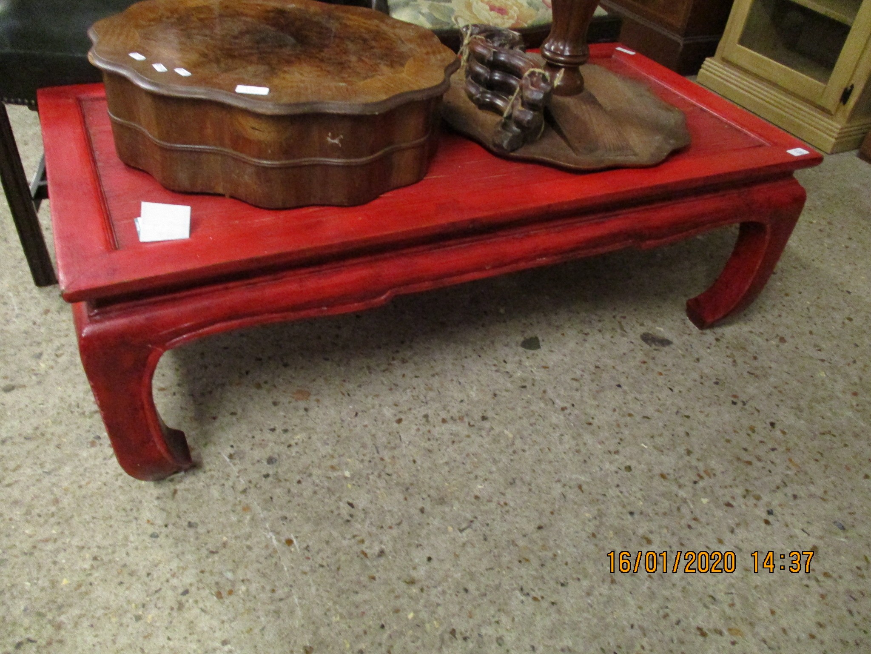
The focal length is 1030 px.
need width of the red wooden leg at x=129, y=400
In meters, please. approximately 0.08 m
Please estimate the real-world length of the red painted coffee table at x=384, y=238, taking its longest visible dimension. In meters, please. approximately 1.23 m
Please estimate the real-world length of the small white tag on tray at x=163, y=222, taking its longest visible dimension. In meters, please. approximately 0.08 m
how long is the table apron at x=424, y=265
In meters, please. approximately 1.19 m
